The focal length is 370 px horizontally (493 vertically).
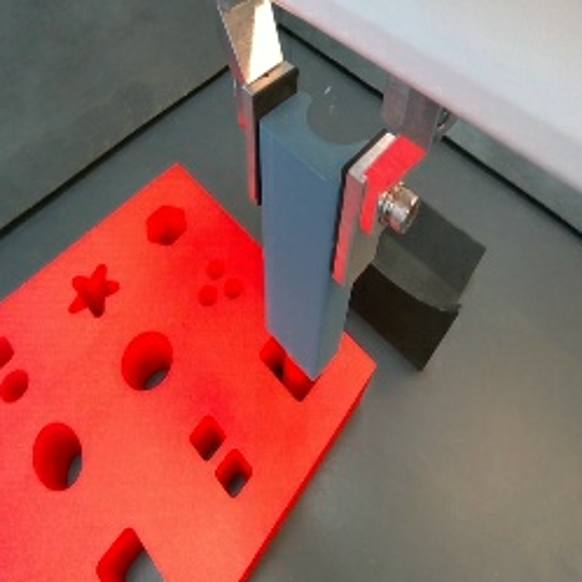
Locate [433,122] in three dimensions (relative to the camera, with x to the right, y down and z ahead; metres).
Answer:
(0.034, -0.030, 0.088)

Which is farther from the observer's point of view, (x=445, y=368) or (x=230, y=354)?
(x=445, y=368)

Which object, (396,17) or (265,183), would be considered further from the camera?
(265,183)

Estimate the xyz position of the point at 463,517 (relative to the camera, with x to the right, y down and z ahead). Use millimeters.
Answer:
(129, 127, 271)

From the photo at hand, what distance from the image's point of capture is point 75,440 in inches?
9.85

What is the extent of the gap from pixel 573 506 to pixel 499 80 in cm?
32.0

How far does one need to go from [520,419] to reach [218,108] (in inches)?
15.99

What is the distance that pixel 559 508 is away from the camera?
27.9 cm

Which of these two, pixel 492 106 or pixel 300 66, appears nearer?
pixel 492 106

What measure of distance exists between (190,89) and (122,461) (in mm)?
357

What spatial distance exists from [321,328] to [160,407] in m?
0.137

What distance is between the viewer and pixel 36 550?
200mm

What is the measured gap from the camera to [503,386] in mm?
320

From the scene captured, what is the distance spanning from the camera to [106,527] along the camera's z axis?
0.208 m

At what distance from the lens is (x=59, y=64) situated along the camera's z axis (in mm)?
366

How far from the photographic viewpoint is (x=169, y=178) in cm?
32.9

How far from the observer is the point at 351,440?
11.40 inches

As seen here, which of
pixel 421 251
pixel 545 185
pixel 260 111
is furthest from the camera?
pixel 545 185

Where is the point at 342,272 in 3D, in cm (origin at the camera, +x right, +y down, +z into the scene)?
(1.8, -0.5, 12.9)

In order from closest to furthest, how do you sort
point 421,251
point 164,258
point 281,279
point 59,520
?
1. point 281,279
2. point 59,520
3. point 164,258
4. point 421,251

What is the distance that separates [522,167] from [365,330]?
0.252 meters

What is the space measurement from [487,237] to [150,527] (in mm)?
376

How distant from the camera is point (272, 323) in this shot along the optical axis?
19.2 cm
